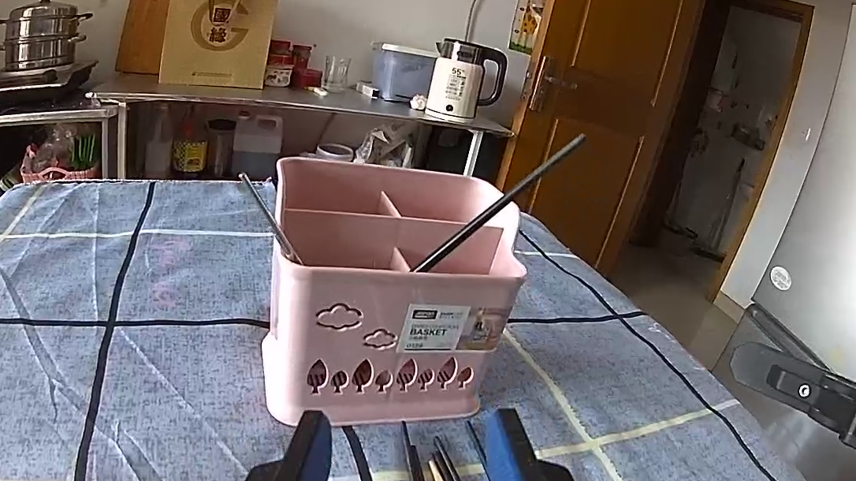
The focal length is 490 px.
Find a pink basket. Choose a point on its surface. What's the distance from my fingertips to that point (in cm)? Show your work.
Where the fingertips would meet: pixel (404, 424), depth ~ 13.1 cm
Pink basket: pixel (371, 341), depth ~ 27.4 cm
Ahead = object depth - fingertip depth = 27.4 - 13.1 = 14.3 cm
Right of the fingertips ~ -1.9 cm
Down from the fingertips ~ -1.1 cm
Distance = sqrt(ahead**2 + right**2 + down**2) = sqrt(14.3**2 + (-1.9)**2 + (-1.1)**2) = 14.5 cm
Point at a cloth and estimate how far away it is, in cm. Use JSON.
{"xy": [95, 326], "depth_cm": 31.1}
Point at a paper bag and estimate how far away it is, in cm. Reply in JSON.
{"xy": [217, 35], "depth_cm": 112.4}
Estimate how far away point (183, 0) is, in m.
1.021
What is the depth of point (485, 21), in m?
1.606
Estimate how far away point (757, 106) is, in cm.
285.1
